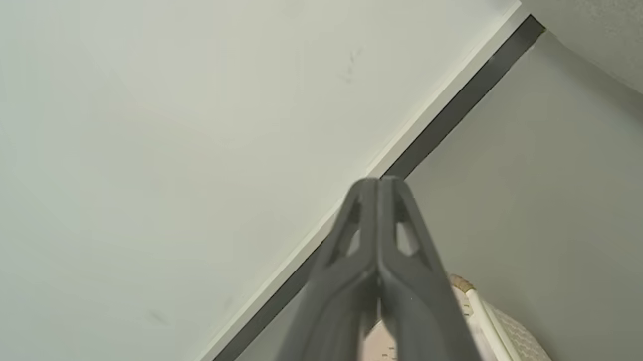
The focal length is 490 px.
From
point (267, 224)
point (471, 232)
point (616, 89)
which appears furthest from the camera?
point (267, 224)

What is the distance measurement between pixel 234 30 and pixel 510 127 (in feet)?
1.296

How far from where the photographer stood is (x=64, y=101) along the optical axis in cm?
67.3

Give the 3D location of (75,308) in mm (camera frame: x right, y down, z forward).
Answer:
(-407, 214, 887)

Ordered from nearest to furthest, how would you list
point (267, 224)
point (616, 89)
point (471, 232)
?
point (616, 89), point (471, 232), point (267, 224)

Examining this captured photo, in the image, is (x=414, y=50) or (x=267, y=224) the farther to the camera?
(x=267, y=224)

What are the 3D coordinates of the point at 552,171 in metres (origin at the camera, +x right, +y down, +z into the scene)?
(0.294, -0.012, 0.587)

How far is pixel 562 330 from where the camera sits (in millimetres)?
499

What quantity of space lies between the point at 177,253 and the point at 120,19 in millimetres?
383

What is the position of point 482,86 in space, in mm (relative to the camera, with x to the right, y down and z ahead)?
(245, -146, 721)

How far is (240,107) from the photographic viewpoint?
70.5cm

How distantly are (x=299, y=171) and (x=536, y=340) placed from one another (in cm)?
42.8

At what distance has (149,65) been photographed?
0.656 metres

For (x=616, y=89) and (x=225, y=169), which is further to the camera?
(x=225, y=169)

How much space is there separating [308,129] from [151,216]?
276mm

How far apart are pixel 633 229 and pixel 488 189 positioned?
214 millimetres

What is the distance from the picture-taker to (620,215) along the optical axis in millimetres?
493

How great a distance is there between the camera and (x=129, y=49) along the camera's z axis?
642 mm

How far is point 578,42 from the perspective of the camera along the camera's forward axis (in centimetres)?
42.2

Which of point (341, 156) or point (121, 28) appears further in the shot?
point (341, 156)

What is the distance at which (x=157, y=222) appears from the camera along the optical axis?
2.635ft

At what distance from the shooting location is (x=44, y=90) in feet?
2.169

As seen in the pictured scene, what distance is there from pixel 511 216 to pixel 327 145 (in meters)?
0.295
